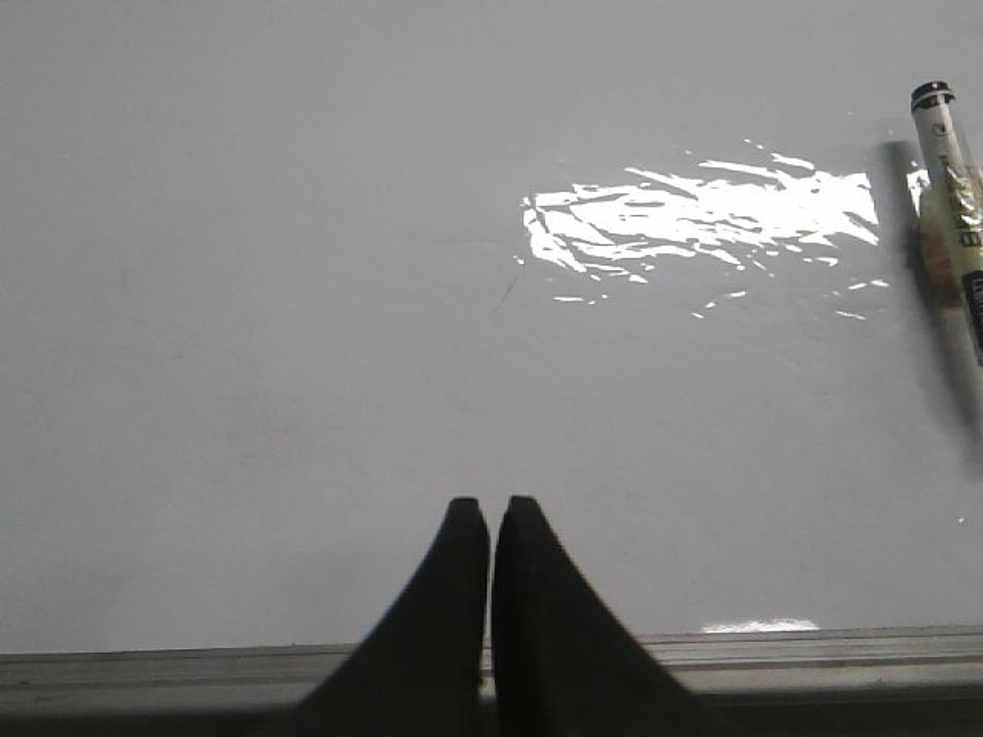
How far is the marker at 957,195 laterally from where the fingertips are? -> Around 171 millimetres to the right.
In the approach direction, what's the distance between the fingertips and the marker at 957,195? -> About 178 millimetres.
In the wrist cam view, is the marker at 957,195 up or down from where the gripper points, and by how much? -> It's 23 millimetres up.
